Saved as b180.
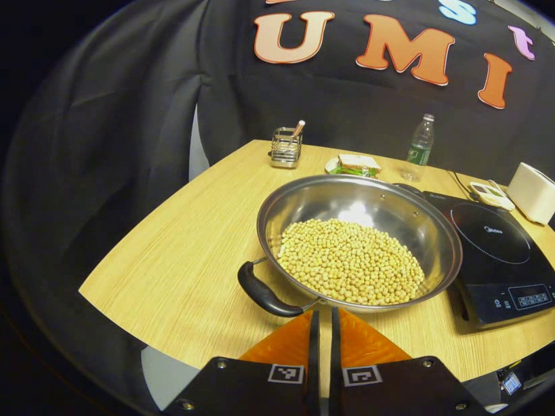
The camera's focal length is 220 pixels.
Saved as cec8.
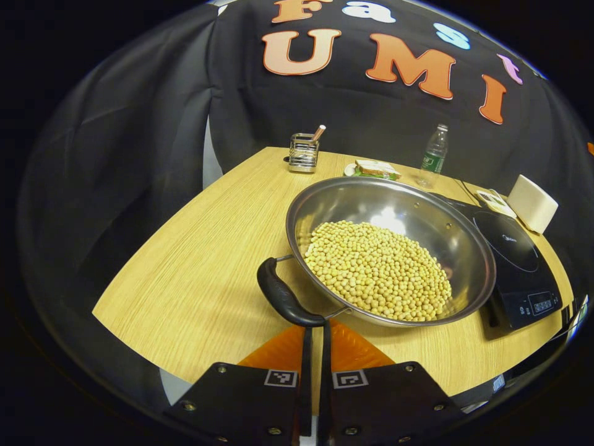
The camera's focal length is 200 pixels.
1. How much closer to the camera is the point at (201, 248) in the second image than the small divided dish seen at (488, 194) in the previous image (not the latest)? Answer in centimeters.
18.2
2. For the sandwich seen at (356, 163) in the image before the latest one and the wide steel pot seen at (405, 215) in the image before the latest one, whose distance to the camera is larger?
sandwich
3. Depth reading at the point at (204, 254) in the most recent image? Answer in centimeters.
23.7
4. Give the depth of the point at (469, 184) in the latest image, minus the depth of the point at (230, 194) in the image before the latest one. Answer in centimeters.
11.3
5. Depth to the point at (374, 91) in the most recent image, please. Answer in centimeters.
51.9
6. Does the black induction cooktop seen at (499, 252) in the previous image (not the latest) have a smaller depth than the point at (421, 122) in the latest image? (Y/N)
Y
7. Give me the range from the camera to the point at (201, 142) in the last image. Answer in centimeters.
70.3
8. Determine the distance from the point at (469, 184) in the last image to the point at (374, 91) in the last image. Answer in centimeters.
55.5
